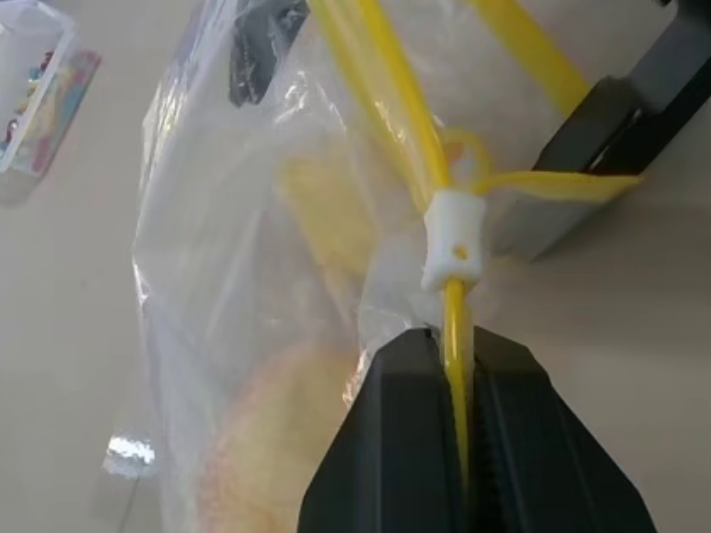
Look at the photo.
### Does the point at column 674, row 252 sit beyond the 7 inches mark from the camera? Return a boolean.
false

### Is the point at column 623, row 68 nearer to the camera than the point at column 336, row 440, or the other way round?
the point at column 336, row 440

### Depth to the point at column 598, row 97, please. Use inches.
around 6 inches

